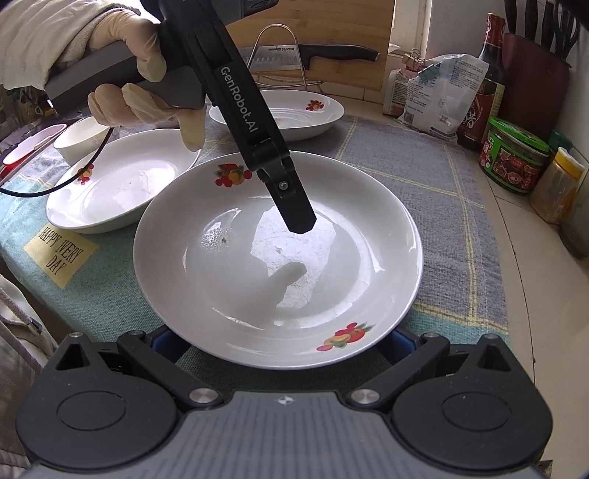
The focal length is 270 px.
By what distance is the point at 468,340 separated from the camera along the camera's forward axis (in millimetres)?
144

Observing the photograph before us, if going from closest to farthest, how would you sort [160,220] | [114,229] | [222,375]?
1. [222,375]
2. [160,220]
3. [114,229]

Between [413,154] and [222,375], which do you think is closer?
[222,375]

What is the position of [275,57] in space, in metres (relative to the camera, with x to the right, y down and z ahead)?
(-0.015, -0.327, 0.376)

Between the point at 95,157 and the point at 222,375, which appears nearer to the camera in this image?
the point at 222,375

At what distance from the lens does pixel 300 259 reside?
0.543 feet

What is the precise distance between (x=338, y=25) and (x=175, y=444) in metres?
0.509

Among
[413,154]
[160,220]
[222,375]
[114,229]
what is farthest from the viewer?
[413,154]

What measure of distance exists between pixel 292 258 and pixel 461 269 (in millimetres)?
134

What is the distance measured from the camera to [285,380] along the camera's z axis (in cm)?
13.0

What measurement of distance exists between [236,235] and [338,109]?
255 mm

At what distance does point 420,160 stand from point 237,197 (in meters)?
0.238

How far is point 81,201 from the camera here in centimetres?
23.3

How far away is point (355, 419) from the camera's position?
0.158ft

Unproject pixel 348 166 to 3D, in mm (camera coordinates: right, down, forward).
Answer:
(47, -62, 189)

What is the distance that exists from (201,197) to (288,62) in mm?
342

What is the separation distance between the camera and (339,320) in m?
0.135

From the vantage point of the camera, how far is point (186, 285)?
14.2 cm

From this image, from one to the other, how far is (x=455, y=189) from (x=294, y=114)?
0.807ft

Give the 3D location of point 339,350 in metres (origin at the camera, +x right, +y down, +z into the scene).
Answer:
(0.022, 0.040, 0.103)

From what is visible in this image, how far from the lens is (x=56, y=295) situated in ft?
0.535

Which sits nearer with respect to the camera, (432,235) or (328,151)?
(432,235)

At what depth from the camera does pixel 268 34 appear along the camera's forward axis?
364mm
